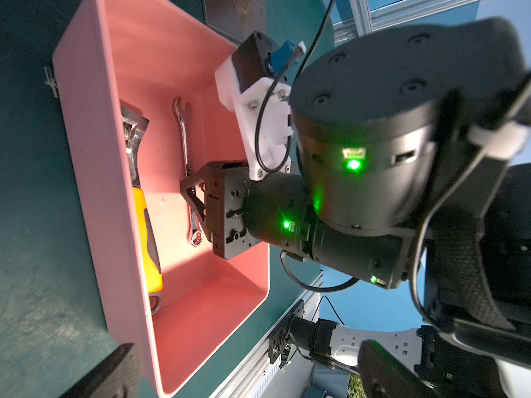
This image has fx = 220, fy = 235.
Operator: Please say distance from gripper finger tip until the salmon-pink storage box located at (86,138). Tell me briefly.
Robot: Estimated at 14.2 centimeters.
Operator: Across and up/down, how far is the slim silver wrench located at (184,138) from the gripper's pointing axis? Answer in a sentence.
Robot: It's 7.1 centimeters left and 4.2 centimeters up in the gripper's frame.
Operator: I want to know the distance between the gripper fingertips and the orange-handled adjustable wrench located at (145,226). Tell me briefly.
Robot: roughly 14.3 centimeters
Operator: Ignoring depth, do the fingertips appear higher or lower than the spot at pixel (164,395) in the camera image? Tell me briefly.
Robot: In the camera image, the fingertips appear higher than the spot at pixel (164,395).
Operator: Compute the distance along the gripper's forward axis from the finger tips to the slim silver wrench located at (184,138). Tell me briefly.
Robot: Roughly 17.8 centimeters.
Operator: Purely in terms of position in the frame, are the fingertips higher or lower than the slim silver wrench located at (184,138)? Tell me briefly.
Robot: In the frame, the fingertips appear lower than the slim silver wrench located at (184,138).
